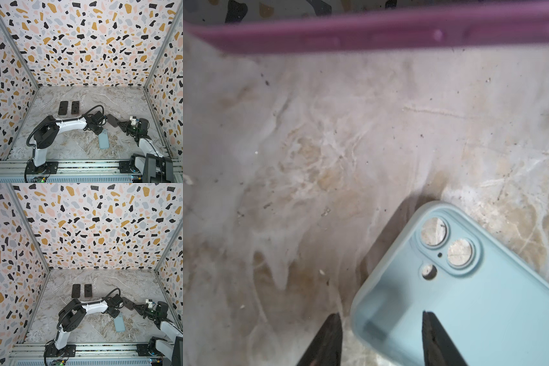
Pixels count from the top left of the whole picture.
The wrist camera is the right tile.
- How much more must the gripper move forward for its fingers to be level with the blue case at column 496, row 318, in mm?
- Around 18 mm forward.
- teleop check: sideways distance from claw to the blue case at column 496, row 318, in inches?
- Something like 2.5 in right.
